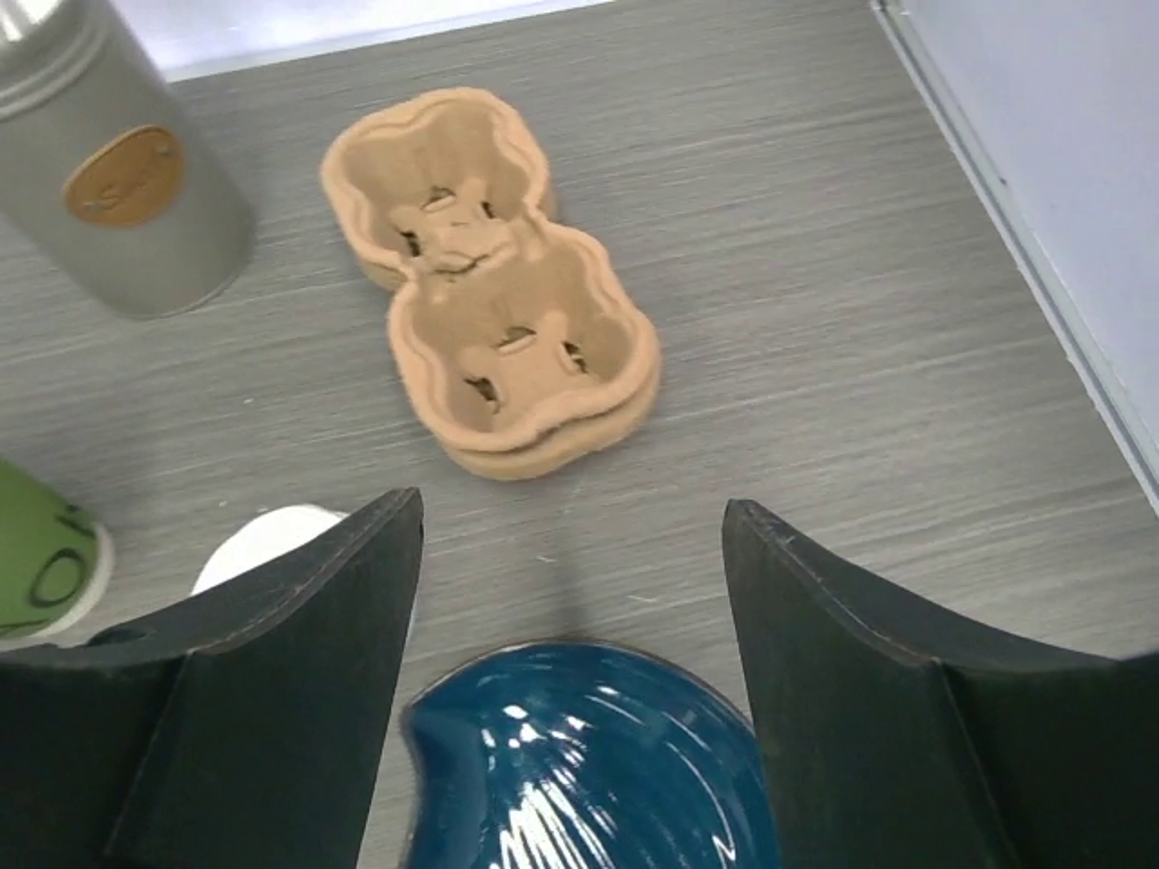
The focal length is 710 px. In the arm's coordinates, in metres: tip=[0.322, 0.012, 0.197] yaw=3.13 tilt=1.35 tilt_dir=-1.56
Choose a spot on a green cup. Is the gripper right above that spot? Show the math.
Green cup: pixel (46, 563)
Where the gripper would land: (605, 647)
Error right in the picture ≈ -0.235 m
Error up in the picture ≈ 0.032 m
Picture right, in the arm's axes = (cos(yaw), sin(yaw)) = (cos(3.13), sin(3.13)) = (-1.000, 0.012)
Picture up, in the arm's axes = (-sin(yaw), cos(yaw)) = (-0.012, -1.000)
Move = error right * picture right + error up * picture up = -0.235 * (-1.000, 0.012) + 0.032 * (-0.012, -1.000) = (0.235, -0.035) m
Goal = tip + move = (0.322, 0.012) + (0.235, -0.035) = (0.557, -0.023) m
Distance to move = sqrt(0.235^2 + (-0.035)^2) = 0.238 m
Lined up (within 0.02 m)? 0.238 >= 0.02, so no
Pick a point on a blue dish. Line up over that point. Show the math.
Blue dish: pixel (580, 763)
Where the gripper would land: (605, 647)
Error right in the picture ≈ -0.010 m
Error up in the picture ≈ -0.042 m
Picture right, in the arm's axes = (cos(yaw), sin(yaw)) = (cos(3.13), sin(3.13)) = (-1.000, 0.012)
Picture up, in the arm's axes = (-sin(yaw), cos(yaw)) = (-0.012, -1.000)
Move = error right * picture right + error up * picture up = -0.010 * (-1.000, 0.012) + (-0.042) * (-0.012, -1.000) = (0.011, 0.042) m
Goal = tip + move = (0.322, 0.012) + (0.011, 0.042) = (0.333, 0.054) m
Distance to move = sqrt(0.011^2 + 0.042^2) = 0.043 m
Lined up already (within 0.02 m)? 0.043 >= 0.02, so no
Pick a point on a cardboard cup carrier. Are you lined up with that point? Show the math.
Cardboard cup carrier: pixel (491, 292)
Where the gripper would land: (605, 647)
Error right in the picture ≈ -0.050 m
Error up in the picture ≈ 0.155 m
Picture right, in the arm's axes = (cos(yaw), sin(yaw)) = (cos(3.13), sin(3.13)) = (-1.000, 0.012)
Picture up, in the arm's axes = (-sin(yaw), cos(yaw)) = (-0.012, -1.000)
Move = error right * picture right + error up * picture up = -0.050 * (-1.000, 0.012) + 0.155 * (-0.012, -1.000) = (0.048, -0.156) m
Goal = tip + move = (0.322, 0.012) + (0.048, -0.156) = (0.370, -0.144) m
Distance to move = sqrt(0.048^2 + (-0.156)^2) = 0.163 m
Lined up (within 0.02 m)? 0.163 >= 0.02, so no
